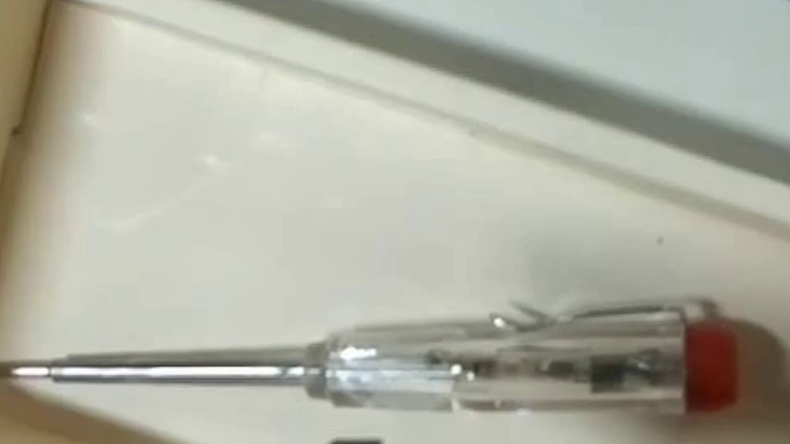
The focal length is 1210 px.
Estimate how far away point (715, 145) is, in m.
0.212
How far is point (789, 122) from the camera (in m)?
0.210
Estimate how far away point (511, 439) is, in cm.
22.4
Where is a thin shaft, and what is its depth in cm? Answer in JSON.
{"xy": [168, 367], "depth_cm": 22.9}
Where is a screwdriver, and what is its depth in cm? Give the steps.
Pixel: (366, 370)
Edge pixels: (66, 356), (743, 356)
Apparent size = 743 − 66 = 677 px
Physical size ≈ 12.7 cm
Distance = focal length × physical size / apparent size = 1210 × 12.7 / 677 = 22.7 cm
